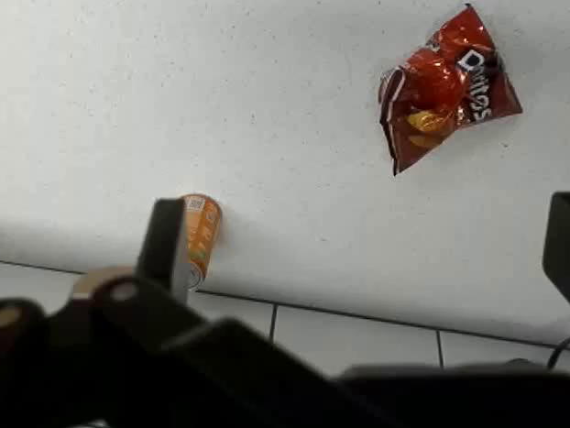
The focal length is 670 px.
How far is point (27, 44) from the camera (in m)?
0.681
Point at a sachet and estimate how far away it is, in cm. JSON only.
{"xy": [449, 86], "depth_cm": 58.4}
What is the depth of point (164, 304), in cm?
11.3
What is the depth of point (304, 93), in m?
0.655
